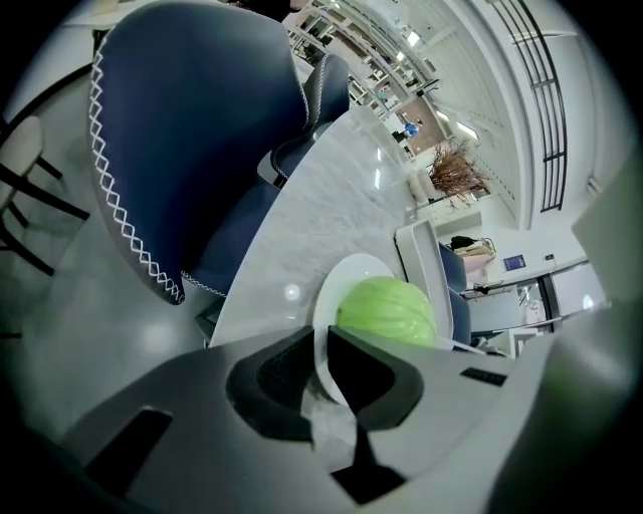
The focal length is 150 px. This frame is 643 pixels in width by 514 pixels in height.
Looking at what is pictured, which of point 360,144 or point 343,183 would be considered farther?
point 360,144

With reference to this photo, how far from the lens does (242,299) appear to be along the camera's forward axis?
8.6 cm

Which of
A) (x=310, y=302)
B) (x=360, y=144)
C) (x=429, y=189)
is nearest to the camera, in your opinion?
(x=310, y=302)

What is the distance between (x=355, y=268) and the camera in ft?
0.452

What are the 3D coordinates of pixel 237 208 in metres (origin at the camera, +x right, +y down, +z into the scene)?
(-0.223, -0.127, 0.373)

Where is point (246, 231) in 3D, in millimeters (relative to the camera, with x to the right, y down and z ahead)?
(-194, -64, 378)

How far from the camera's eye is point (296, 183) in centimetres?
13.7

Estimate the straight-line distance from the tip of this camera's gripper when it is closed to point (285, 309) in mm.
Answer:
36

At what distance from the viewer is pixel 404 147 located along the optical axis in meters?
4.950

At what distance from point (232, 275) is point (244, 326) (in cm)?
30.1

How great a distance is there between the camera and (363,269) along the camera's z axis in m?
0.142

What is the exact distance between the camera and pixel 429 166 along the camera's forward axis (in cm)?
415.1

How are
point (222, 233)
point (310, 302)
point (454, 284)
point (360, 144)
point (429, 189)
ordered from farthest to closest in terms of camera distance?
point (454, 284) > point (429, 189) > point (222, 233) > point (360, 144) > point (310, 302)

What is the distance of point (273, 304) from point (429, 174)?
59.5cm

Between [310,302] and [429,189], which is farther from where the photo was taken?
[429,189]

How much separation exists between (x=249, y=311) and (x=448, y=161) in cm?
58.1

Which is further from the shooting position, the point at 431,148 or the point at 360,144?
the point at 431,148

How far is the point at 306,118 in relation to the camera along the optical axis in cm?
30.7

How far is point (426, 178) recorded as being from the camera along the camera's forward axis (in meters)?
0.416

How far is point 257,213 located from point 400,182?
434mm

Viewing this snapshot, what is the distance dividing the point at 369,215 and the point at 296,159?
55.5 cm

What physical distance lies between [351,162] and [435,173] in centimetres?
38.2

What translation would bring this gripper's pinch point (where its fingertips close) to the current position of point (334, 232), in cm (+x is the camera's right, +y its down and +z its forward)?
(0.6, -7.7, 4.3)

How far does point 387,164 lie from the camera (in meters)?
0.373

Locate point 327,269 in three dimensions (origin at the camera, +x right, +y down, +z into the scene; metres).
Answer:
(0.006, 0.012, 0.128)

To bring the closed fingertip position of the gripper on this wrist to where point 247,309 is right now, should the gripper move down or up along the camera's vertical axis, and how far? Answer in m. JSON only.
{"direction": "up", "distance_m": 0.020}

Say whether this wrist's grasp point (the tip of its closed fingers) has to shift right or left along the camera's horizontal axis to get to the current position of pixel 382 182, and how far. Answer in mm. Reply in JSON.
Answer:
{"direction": "right", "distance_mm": 124}
